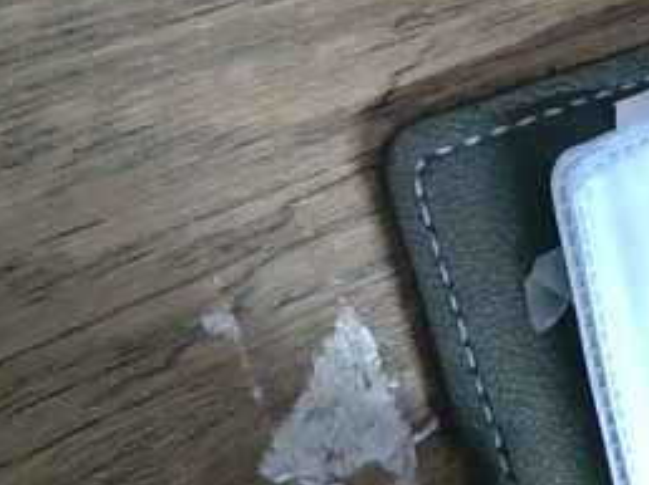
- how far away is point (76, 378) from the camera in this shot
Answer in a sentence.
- The z-distance from the camera to point (76, 378) is 85 millimetres.
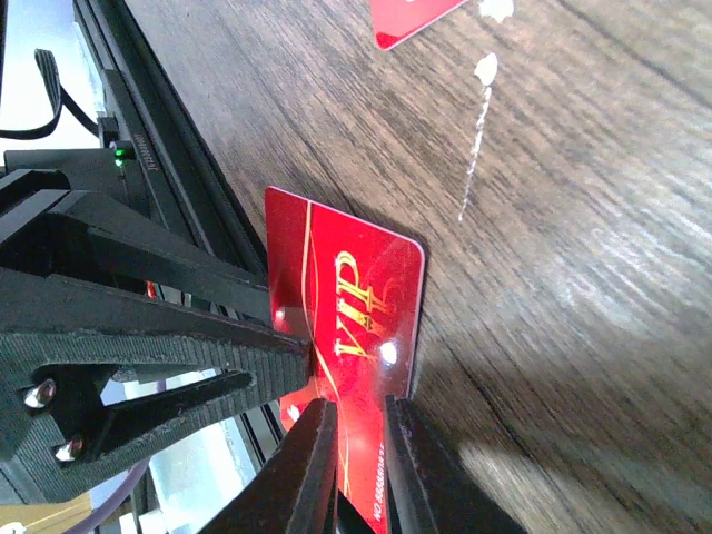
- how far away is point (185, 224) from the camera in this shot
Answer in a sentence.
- The z-distance from the camera to point (185, 224) is 206 millimetres.
